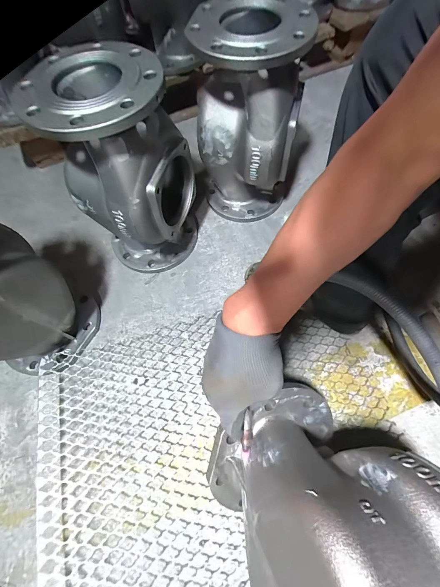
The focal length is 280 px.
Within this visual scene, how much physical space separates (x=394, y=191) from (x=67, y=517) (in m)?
0.620

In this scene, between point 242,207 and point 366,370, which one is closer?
point 366,370

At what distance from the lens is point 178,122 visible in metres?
0.940

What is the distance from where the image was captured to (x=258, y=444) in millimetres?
367

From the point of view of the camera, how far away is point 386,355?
0.569 metres

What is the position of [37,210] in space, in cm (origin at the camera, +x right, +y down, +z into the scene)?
(-52.0, -23.6, 79.1)

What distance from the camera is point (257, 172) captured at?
1.895 ft

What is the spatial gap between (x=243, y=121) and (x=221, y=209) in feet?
0.811

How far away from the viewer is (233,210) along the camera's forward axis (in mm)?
736

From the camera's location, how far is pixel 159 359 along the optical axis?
582mm

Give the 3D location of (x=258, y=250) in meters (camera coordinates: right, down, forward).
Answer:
(0.098, -0.108, 0.703)

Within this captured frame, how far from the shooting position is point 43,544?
0.411 metres

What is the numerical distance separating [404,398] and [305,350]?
20.0 centimetres

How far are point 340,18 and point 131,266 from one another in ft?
3.091

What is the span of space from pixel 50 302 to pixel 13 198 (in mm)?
507

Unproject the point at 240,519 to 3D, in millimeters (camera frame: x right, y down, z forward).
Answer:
(34, 374, 461)

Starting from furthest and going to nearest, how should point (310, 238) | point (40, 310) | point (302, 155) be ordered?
point (302, 155) → point (40, 310) → point (310, 238)

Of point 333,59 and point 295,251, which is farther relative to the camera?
point 333,59

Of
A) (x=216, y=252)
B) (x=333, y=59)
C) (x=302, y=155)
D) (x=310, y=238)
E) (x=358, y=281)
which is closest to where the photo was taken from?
(x=310, y=238)

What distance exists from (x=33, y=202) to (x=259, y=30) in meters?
0.717

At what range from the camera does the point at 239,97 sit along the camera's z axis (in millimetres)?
526

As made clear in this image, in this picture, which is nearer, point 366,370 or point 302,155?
point 366,370

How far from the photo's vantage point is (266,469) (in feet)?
1.024
